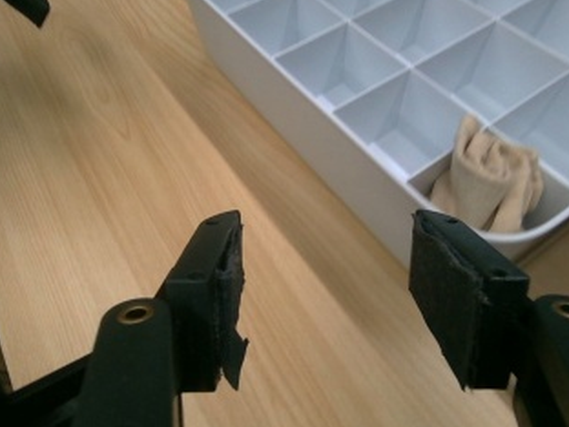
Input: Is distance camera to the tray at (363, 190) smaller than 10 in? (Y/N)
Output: Y
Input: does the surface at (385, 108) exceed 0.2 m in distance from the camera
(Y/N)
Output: Y
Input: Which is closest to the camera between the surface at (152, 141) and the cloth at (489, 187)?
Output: The cloth at (489, 187)
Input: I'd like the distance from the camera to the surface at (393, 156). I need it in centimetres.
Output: 27.8 cm
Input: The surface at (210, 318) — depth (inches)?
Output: 2.7 in
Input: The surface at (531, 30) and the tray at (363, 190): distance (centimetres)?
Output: 21.6 cm
